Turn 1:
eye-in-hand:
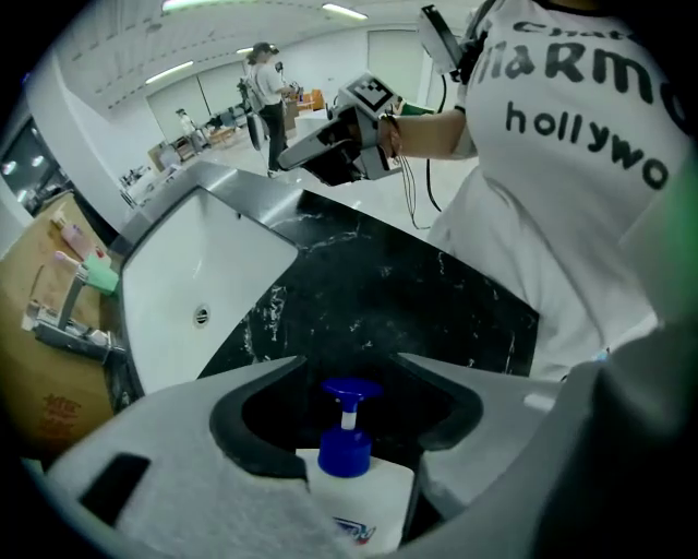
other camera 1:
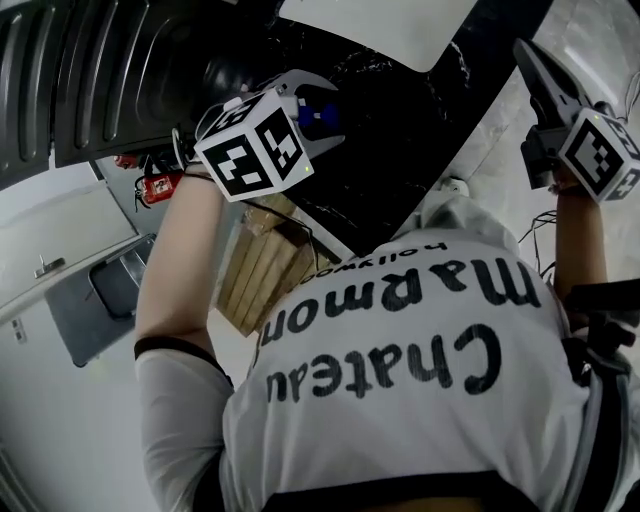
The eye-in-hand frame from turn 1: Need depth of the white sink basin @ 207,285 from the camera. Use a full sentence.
Looking through the camera, the white sink basin @ 207,285 is about 317mm away.
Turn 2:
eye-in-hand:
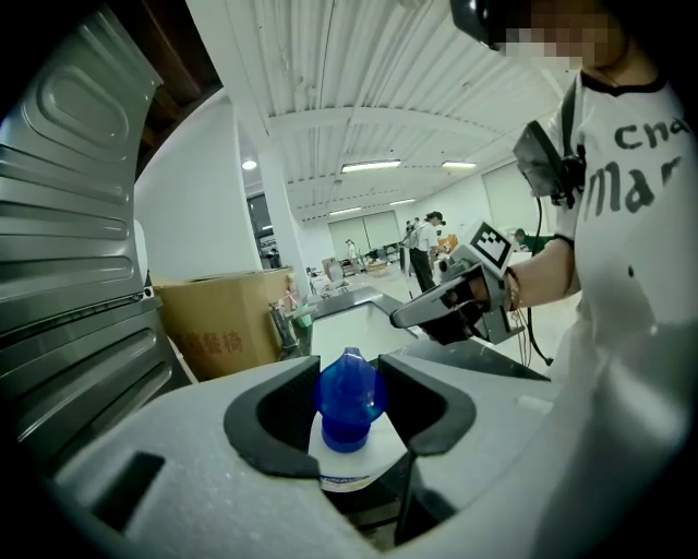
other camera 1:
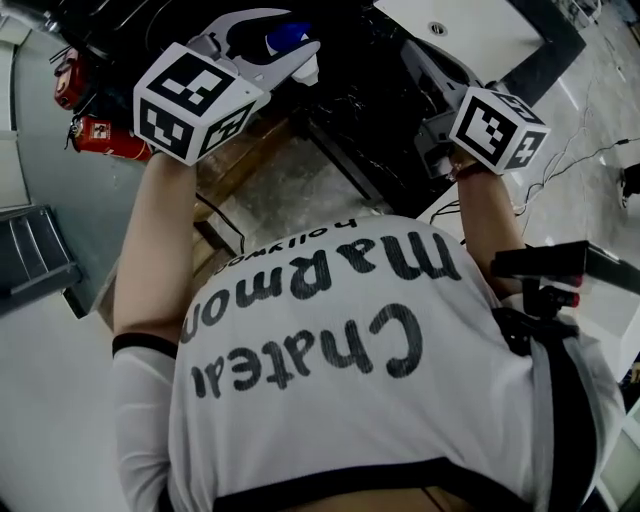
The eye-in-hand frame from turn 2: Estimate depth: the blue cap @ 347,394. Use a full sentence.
The image puts the blue cap @ 347,394 at a depth of 81mm.
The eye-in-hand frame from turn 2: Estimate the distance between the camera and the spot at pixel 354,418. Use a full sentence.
The spot at pixel 354,418 is at a depth of 78mm.
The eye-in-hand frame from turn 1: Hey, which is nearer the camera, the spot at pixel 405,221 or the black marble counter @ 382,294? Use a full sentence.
Measured from the camera, the closer of the spot at pixel 405,221 and the black marble counter @ 382,294 is the black marble counter @ 382,294.
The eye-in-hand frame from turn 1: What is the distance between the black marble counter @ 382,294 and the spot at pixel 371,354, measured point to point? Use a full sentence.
The distance from the black marble counter @ 382,294 to the spot at pixel 371,354 is 56mm.
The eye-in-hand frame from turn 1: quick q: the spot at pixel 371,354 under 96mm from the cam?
no
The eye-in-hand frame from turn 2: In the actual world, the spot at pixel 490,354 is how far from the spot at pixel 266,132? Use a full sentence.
The estimated distance from the spot at pixel 266,132 to the spot at pixel 490,354 is 2425mm.
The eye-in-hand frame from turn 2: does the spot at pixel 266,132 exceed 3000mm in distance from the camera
no
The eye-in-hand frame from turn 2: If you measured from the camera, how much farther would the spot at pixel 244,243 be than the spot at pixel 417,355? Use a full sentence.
The camera's distance to the spot at pixel 244,243 is greater than its distance to the spot at pixel 417,355 by 683mm.
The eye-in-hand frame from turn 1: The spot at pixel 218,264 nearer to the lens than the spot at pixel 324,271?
no
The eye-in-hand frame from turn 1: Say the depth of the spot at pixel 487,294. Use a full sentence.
Looking through the camera, the spot at pixel 487,294 is about 148mm away.
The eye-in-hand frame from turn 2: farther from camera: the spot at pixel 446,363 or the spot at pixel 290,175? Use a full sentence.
Measured from the camera, the farther of the spot at pixel 446,363 and the spot at pixel 290,175 is the spot at pixel 290,175.
